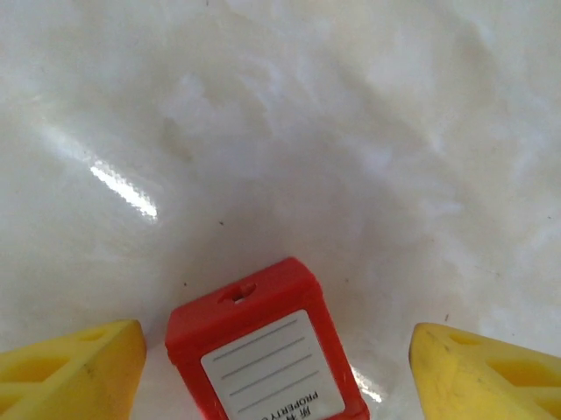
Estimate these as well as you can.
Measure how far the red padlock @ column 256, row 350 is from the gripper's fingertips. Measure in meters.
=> 0.013 m
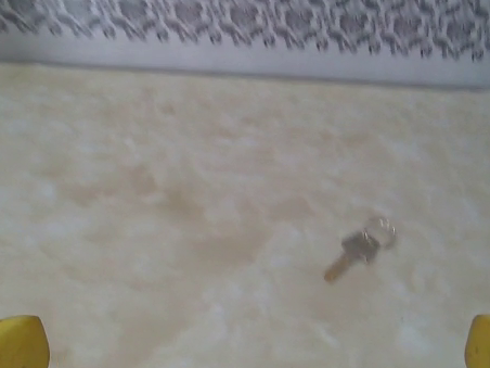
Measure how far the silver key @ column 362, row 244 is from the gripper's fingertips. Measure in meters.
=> 0.221 m
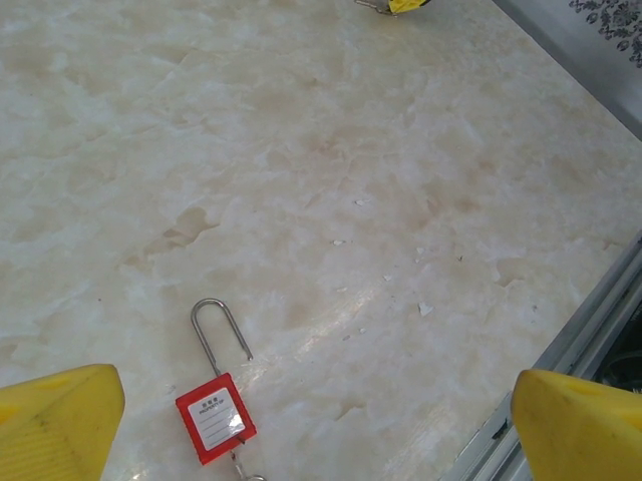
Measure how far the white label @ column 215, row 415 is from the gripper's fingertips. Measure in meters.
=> 0.191 m
